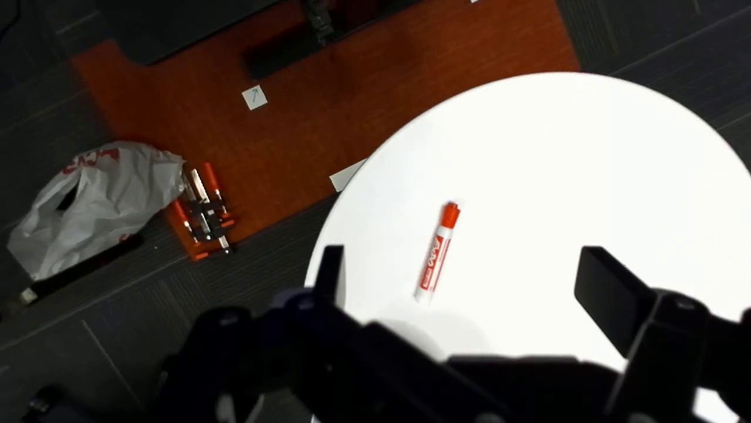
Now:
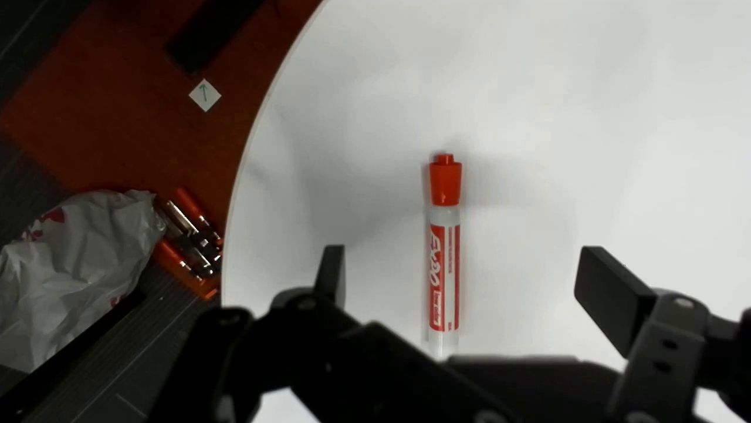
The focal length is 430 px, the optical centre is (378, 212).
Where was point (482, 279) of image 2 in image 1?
[451, 270]
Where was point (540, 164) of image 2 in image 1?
[495, 221]
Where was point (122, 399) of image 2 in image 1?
[85, 325]
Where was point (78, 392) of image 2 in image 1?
[48, 307]
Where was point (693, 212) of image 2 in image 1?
[558, 267]
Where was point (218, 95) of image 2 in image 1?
[265, 101]
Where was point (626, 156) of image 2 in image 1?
[534, 230]
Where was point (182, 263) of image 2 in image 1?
[186, 223]
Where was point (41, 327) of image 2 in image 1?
[64, 239]
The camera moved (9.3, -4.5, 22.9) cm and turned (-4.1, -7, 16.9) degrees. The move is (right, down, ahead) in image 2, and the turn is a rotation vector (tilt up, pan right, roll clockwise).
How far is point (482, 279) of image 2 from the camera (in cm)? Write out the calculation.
In image 1: (451, 270)
Lens distortion: small
Corrected for the turn = (451, 270) rotated by (4.1, 7, -16.9) degrees = (515, 209)
Disparity in y = 209 - 279 = -70 px
Pixels from centre = 209 - 212 = -3 px
Depth = (focal length × move down - pixels from centre × move ahead) / disparity = (430 × (-4.5) - (-3) × 22.9) / (-70) = (-1935 - (-68.7)) / (-70) = -1866.3 / (-70) = 26.7 cm
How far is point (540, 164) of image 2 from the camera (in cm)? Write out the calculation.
In image 1: (495, 221)
Lens distortion: small
Corrected for the turn = (495, 221) rotated by (4.1, 7, -16.9) degrees = (546, 146)
Disparity in y = 146 - 164 = -18 px
Pixels from centre = 146 - 212 = -66 px
Depth = (focal length × move down - pixels from centre × move ahead) / disparity = (430 × (-4.5) - (-66) × 22.9) / (-18) = (-1935 - (-1511.4)) / (-18) = -423.6 / (-18) = 23.5 cm
